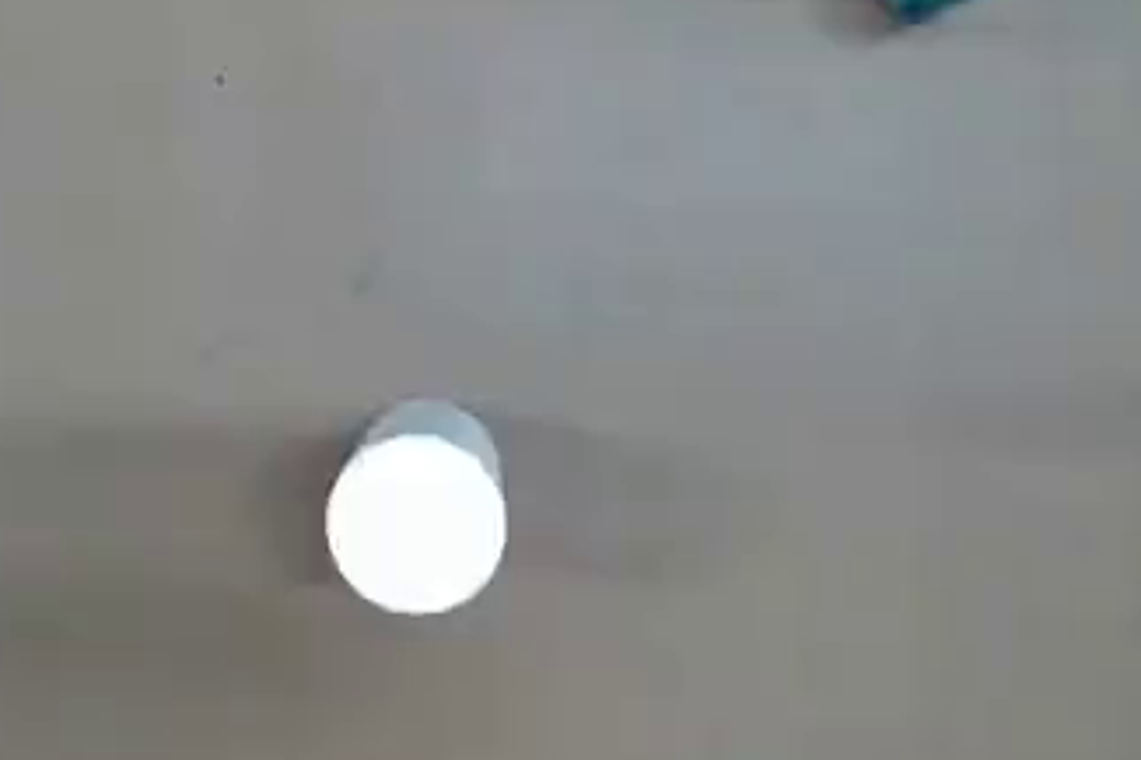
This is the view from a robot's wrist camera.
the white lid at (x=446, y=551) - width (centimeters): 6
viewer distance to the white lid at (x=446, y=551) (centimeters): 43
